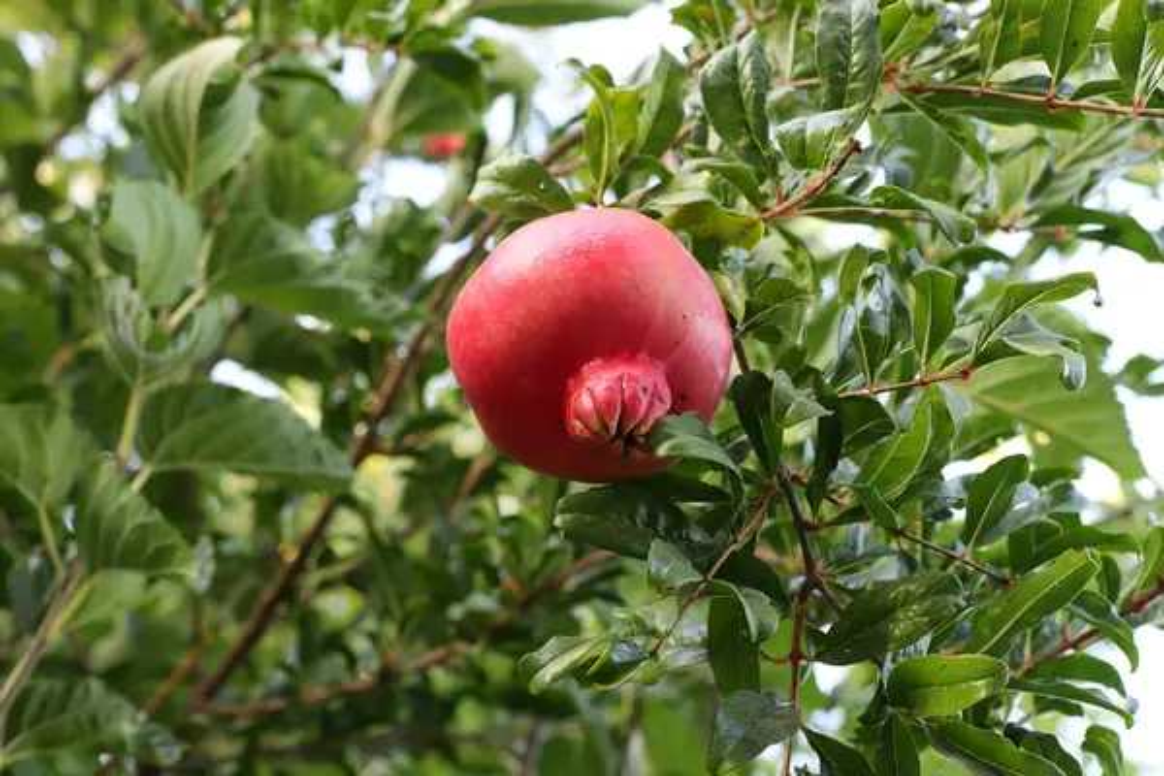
Give an estimate of the distance between the red pomegranate at column 588, row 342 and the branch at column 912, row 383.
(a) 11 centimeters (b) 21 centimeters
(a) 11 centimeters
How much distance lies between the green leaf at column 235, row 437 and the thin twig at column 955, row 557, point to point?
(a) 35 centimeters (b) 76 centimeters
(a) 35 centimeters
So which is further, the branch at column 912, row 383 or the green leaf at column 235, row 437?
(a) the green leaf (b) the branch
(a) the green leaf
Tell me how far into the scene the red pomegranate at column 588, row 342 sits, measured from the camera.
(a) 113 centimeters (b) 56 centimeters
(b) 56 centimeters
